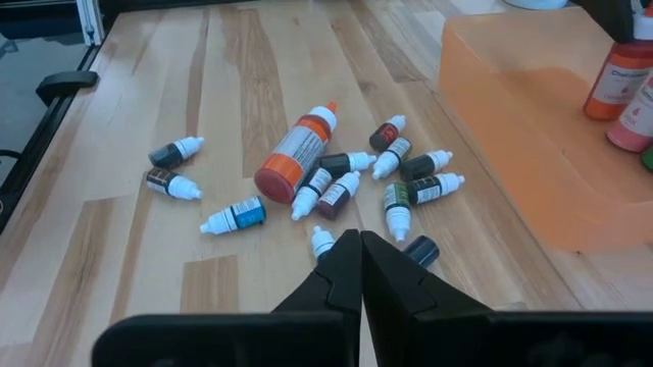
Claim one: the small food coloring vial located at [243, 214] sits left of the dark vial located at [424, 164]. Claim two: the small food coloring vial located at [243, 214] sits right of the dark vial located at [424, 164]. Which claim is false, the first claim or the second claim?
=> the second claim
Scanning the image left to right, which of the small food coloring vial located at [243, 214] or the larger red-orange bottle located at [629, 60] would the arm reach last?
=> the larger red-orange bottle
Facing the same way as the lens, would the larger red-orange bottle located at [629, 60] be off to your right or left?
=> right
